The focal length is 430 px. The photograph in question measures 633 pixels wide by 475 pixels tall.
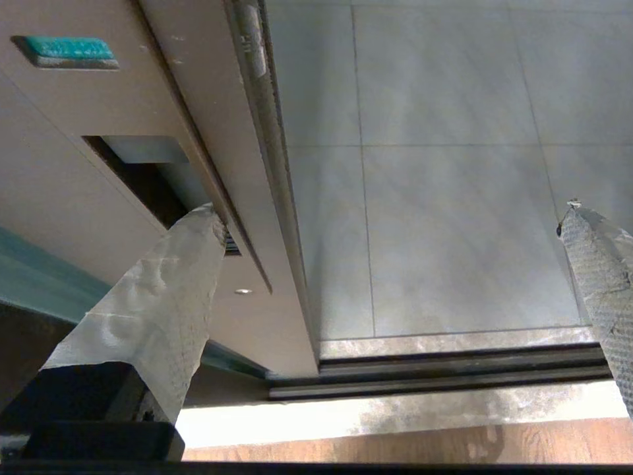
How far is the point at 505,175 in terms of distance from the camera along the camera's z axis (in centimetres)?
129.1

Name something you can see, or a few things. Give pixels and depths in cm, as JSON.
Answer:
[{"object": "balcony floor", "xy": [451, 218], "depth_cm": 125.1}]

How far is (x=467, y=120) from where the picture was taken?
53.61 inches

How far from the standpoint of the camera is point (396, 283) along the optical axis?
119.5 centimetres

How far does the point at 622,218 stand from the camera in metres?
1.21

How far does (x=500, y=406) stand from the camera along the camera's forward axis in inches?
40.32

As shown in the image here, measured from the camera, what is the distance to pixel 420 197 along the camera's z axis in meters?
1.28

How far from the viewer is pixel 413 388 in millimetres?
1062

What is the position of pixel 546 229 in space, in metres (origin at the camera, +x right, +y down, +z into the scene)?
(0.694, -0.023, 1.225)

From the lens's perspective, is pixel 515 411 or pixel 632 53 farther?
pixel 632 53

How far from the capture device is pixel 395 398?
3.492ft

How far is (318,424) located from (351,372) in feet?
0.49

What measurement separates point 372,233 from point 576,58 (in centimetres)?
100.1

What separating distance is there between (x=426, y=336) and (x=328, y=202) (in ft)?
1.56

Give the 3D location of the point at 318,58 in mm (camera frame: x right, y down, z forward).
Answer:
(11, -600, 1446)

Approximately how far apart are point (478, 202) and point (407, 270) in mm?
313
